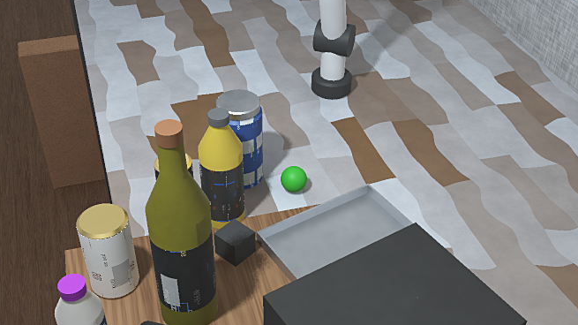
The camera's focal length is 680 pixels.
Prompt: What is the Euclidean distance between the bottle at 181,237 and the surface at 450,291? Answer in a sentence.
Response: That's roughly 33.6 centimeters.

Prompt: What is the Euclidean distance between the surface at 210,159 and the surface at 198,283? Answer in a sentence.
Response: That's roughly 19.4 centimeters.

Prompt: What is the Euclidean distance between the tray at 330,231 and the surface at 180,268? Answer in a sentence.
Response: That's roughly 29.5 centimeters.

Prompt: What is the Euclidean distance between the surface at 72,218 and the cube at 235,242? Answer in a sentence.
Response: That's roughly 159.4 centimeters.

